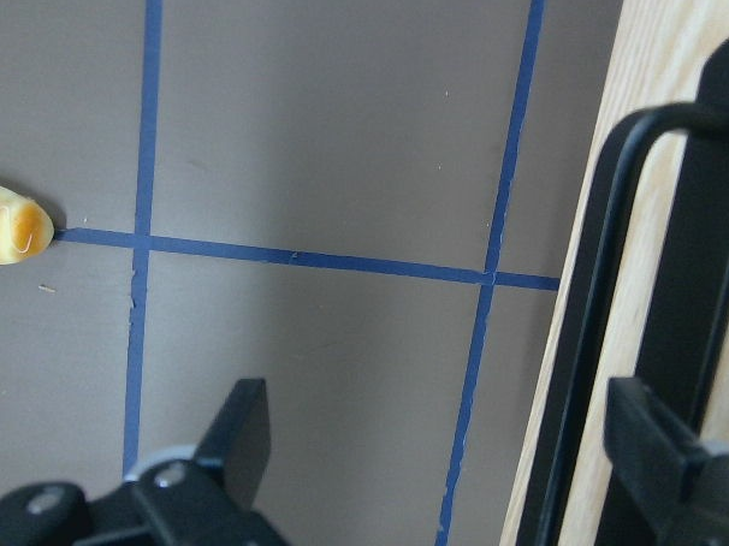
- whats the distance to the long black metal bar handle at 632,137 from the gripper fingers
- Approx. 3.3 in.
